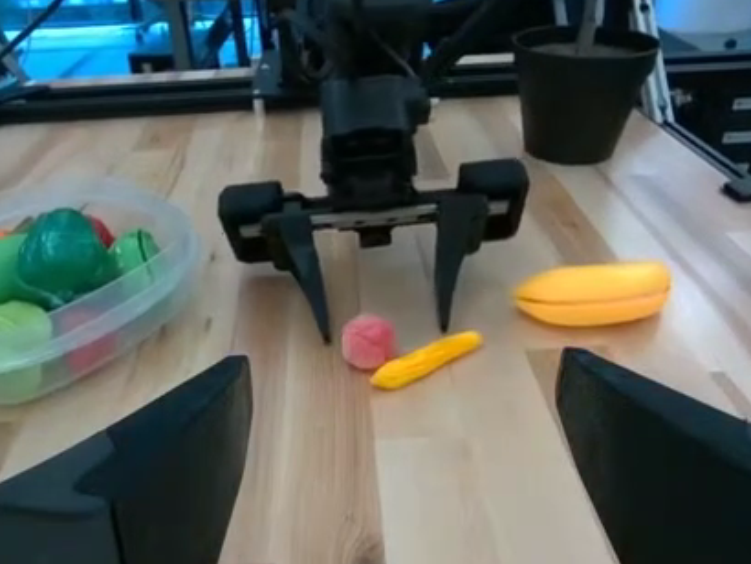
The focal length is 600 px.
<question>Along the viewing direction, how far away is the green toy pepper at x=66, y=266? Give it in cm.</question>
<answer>31.1 centimetres</answer>
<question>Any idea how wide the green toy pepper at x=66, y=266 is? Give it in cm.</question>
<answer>4.7 centimetres</answer>
